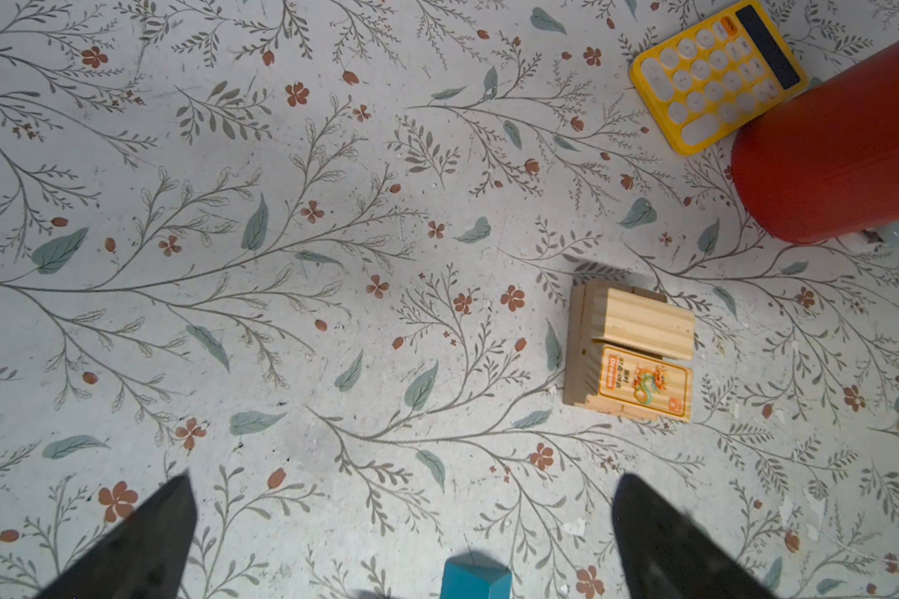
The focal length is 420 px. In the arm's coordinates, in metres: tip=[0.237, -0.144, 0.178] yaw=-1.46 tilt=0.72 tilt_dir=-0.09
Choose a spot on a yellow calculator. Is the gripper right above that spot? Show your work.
Yellow calculator: at (725, 69)
Going straight down, the gripper lands at: (350, 419)
Error right in the picture ≈ 0.297 m
Error up in the picture ≈ 0.248 m
Picture right, in the arm's axes = (cos(yaw), sin(yaw)) = (cos(-1.46), sin(-1.46)) = (0.111, -0.994)
Picture up, in the arm's axes = (-sin(yaw), cos(yaw)) = (0.994, 0.111)
Move = error right · picture right + error up · picture up = 0.297 · (0.111, -0.994) + 0.248 · (0.994, 0.111) = (0.279, -0.268) m
New position = tip + move = (0.237, -0.144) + (0.279, -0.268) = (0.516, -0.412) m
Distance to move = √(0.279² + (-0.268)²) = 0.387 m
Lined up (within 0.02 m)? 0.387 ≥ 0.02, so no
